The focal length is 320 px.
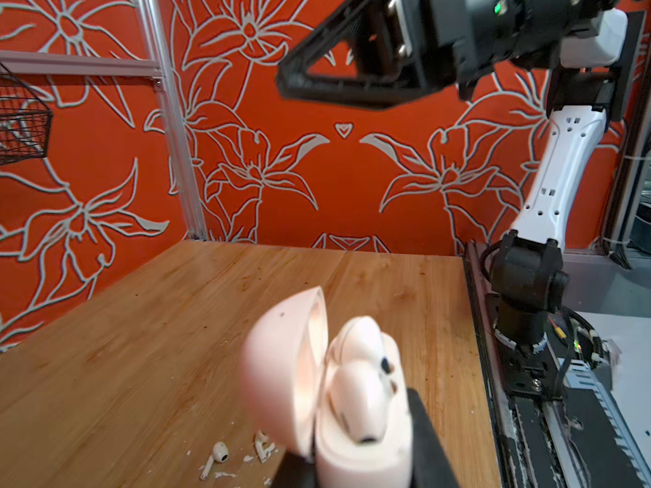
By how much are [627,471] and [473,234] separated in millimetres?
502

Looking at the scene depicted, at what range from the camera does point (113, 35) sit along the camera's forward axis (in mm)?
695

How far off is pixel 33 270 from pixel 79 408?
11.53 inches

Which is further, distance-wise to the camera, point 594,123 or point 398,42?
point 594,123

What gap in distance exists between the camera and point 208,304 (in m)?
0.62

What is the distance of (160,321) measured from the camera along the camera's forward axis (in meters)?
0.58

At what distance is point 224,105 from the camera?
801 millimetres

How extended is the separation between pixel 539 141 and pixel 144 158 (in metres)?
0.89

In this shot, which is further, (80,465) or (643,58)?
(643,58)

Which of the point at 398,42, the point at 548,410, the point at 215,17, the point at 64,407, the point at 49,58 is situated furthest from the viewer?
the point at 215,17

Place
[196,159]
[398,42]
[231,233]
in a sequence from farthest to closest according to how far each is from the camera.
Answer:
[231,233] → [196,159] → [398,42]

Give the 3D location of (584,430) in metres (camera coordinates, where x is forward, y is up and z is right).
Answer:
(0.326, -0.188, 0.279)

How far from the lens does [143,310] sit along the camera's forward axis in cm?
61.9

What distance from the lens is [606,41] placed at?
0.30 meters

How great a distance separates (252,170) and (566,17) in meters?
0.74

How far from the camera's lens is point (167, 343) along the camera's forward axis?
532 mm

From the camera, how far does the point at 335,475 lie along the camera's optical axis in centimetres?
6.4

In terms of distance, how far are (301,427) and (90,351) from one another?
1.934 ft

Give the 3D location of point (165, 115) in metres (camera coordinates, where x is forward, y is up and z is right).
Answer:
(0.831, 0.305, -0.397)

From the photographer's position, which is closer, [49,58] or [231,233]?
[49,58]

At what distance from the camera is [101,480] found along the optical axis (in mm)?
357

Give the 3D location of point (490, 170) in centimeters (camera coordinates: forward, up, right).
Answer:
(66.4, 15.3, 36.5)

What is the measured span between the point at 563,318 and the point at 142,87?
37.37 inches
